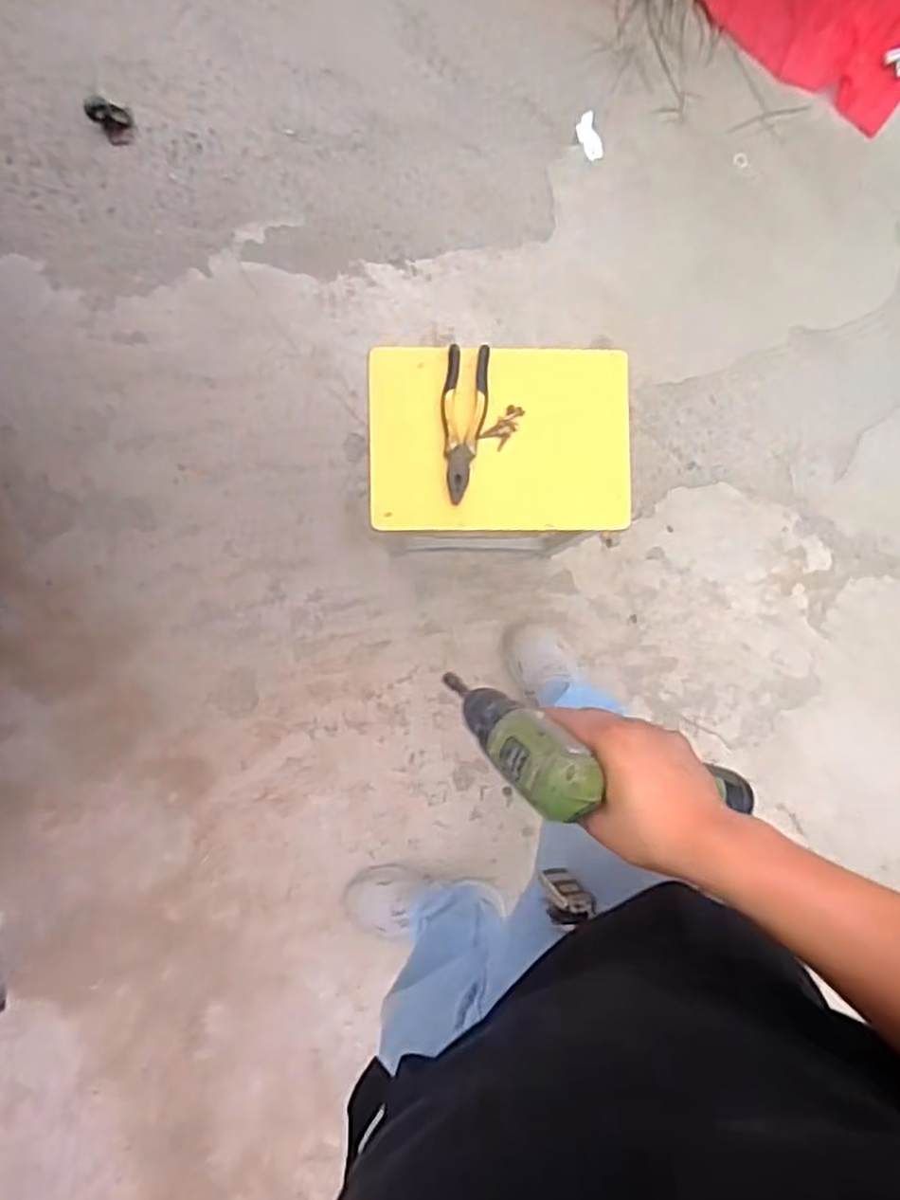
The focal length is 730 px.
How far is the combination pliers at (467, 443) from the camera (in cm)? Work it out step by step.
Opposite edges: (458, 346), (454, 507)
True span across the line of sight ~ 20.1 cm
Apparent span = sqrt((458 - 454)**2 + (507 - 346)**2) = 161 px
Depth = focal length * true span / apparent span = 730 * 20.1 / 161 = 91.1 cm
